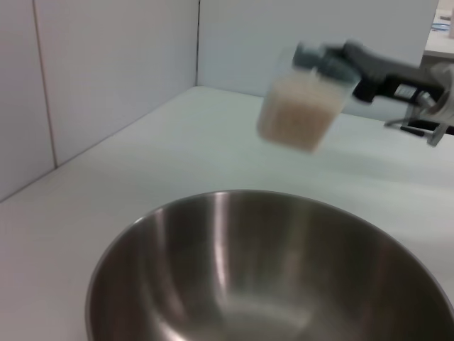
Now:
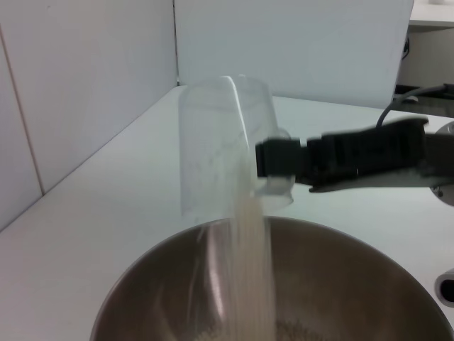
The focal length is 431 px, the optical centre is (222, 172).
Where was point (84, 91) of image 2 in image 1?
[106, 74]
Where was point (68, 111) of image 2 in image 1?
[88, 91]
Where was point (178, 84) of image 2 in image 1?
[196, 84]
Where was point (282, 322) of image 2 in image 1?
[280, 300]
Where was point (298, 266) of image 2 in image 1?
[301, 245]
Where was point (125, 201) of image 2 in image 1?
[135, 181]
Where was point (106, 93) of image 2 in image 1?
[126, 80]
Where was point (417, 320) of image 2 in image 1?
[416, 299]
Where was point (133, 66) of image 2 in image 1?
[154, 58]
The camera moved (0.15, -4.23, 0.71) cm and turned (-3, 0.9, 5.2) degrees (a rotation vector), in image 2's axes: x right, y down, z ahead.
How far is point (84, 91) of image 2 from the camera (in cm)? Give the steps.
In image 1: (106, 74)
Lens distortion: small
Corrected for the turn = (106, 74) rotated by (3, -0.9, -5.2) degrees = (88, 61)
Parallax in y = 61 − 91 = -30 px
Pixels from centre = 61 − 172 = -111 px
Depth = (focal length × move down − pixels from centre × move ahead) / parallax = (431 × (-4.23) − (-111) × 0.71) / (-30) = (-1823.13 − (-78.81)) / (-30) = -1744.32 / (-30) = 58.1 cm
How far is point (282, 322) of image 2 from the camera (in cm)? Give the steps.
In image 1: (280, 300)
Lens distortion: small
Corrected for the turn = (280, 300) rotated by (3, -0.9, -5.2) degrees = (283, 270)
Parallax in y = 270 − 322 = -52 px
Pixels from centre = 270 − 172 = 98 px
Depth = (focal length × move down − pixels from centre × move ahead) / parallax = (431 × (-4.23) − 98 × 0.71) / (-52) = (-1823.13 − 69.58) / (-52) = -1892.71 / (-52) = 36.4 cm
